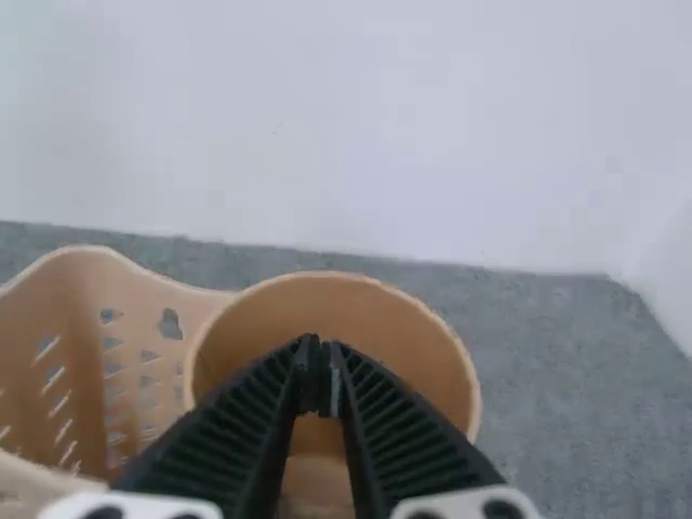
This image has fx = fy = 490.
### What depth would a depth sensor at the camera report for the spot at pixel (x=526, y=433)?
Approx. 345 mm

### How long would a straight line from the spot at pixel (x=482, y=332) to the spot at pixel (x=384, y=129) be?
Approx. 192 mm

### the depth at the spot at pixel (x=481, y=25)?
Approx. 374 mm

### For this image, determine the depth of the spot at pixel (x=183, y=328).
Approx. 179 mm

